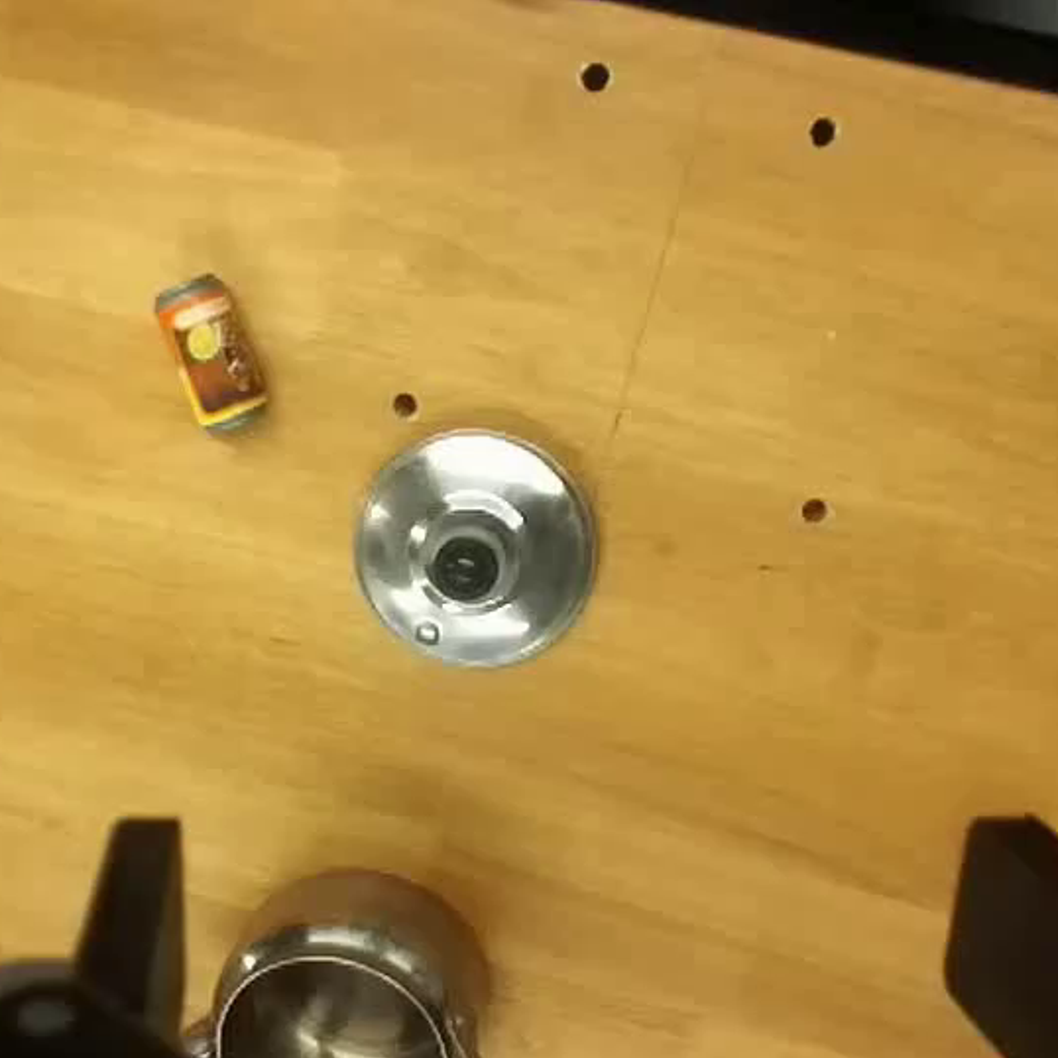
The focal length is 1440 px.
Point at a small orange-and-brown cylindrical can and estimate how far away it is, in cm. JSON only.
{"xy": [199, 305], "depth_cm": 54.0}
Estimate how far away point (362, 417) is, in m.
0.568
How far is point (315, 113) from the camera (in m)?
0.533
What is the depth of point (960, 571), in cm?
53.7
